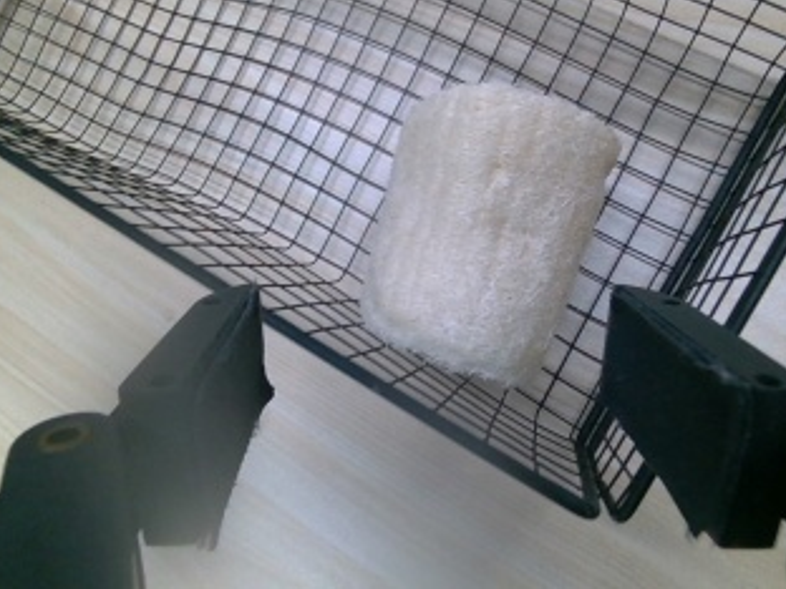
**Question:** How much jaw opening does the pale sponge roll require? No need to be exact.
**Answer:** 59 mm

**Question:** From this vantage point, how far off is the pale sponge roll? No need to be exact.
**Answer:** 144 mm

